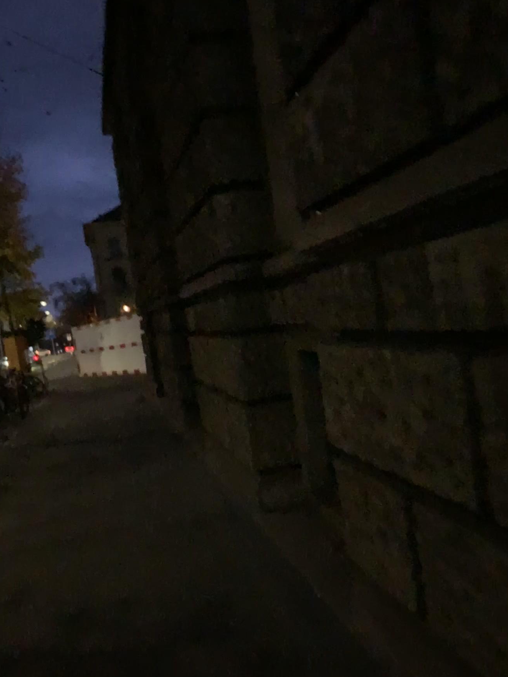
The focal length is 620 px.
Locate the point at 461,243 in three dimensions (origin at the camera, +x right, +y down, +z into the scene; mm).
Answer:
(523, -238, 1585)

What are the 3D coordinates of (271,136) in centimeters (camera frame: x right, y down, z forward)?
(12, -142, 439)

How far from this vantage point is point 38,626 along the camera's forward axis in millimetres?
3236

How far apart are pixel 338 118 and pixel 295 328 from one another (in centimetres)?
198

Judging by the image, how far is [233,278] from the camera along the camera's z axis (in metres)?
4.53

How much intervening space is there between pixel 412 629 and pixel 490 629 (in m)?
0.58

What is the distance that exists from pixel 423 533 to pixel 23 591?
2.74 metres

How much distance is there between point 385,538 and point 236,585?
1.32 metres

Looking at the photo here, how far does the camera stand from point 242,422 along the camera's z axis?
14.7 feet

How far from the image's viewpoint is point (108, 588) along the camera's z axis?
3586 mm

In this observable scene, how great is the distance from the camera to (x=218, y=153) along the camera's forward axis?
4305 millimetres

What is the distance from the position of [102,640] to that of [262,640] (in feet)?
2.66

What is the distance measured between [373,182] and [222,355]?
9.87ft

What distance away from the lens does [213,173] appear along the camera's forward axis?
432 centimetres

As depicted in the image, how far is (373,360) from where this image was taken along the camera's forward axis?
2.22 metres

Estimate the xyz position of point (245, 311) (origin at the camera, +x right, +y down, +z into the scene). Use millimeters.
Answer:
(-61, -195, 4474)

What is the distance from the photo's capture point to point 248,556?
3.70m

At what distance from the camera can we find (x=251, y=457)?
442cm
